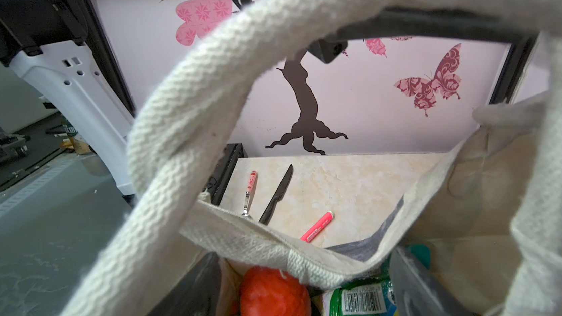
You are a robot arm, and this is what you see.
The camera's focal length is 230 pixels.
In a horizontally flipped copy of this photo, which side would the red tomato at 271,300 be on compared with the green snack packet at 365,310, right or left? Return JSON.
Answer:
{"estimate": "right"}
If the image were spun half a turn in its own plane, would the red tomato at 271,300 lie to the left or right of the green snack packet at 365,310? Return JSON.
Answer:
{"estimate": "right"}
